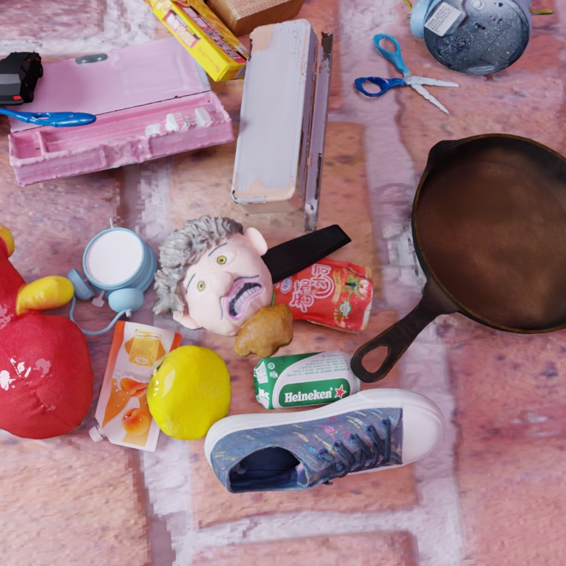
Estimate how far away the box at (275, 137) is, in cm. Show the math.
Edge pixels: (292, 19), (275, 211)
Actual size ≈ 20.7 cm
Apparent size = √((292 - 275)² + (211 - 19)²) = 193 px
Focal length ≈ 720 px
Depth = focal length × actual size / apparent size = 720 × 20.7 / 193 = 77.2 cm
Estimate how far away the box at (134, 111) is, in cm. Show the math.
Edge pixels: (8, 151), (224, 108)
Actual size ≈ 24.1 cm
Apparent size = √((224 - 8)² + (151 - 108)²) = 220 px
Depth = focal length × actual size / apparent size = 720 × 24.1 / 220 = 78.9 cm
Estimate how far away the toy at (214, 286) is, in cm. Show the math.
Edge pixels: (238, 222), (238, 354)
Actual size ≈ 13.0 cm
Apparent size = 354 - 222 = 132 px
Depth = focal length × actual size / apparent size = 720 × 13.0 / 132 = 70.9 cm
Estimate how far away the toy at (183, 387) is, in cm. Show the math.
Edge pixels: (189, 345), (189, 440)
Actual size ≈ 9.4 cm
Apparent size = 440 - 345 = 95 px
Depth = focal length × actual size / apparent size = 720 × 9.4 / 95 = 71.2 cm
